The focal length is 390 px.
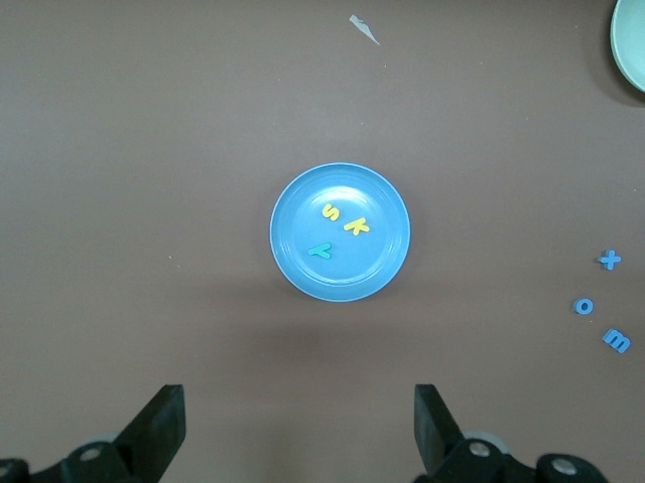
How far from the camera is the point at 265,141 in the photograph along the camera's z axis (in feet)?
1.839

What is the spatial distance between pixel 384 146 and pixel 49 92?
0.484 m

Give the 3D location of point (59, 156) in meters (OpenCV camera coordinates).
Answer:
(-0.387, -0.130, 0.563)

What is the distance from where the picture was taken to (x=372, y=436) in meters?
0.616

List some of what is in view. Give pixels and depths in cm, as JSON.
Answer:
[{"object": "blue plate", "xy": [301, 271], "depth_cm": 57.1}]

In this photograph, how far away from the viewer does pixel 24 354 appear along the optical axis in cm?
60.0

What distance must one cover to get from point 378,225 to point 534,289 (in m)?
0.259

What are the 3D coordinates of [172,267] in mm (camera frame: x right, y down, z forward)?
(-229, 32, 584)

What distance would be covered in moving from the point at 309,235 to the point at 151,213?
236mm

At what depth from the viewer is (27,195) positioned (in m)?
0.570

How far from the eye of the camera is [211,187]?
1.866ft

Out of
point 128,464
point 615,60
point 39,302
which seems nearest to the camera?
point 128,464

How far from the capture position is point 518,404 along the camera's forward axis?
2.001 ft

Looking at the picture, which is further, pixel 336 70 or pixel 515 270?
pixel 515 270

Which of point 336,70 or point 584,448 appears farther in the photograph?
point 584,448

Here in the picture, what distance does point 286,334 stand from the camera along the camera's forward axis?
59.6cm

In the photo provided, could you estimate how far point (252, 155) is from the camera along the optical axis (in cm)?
56.3

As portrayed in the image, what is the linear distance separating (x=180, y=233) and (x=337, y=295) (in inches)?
9.76
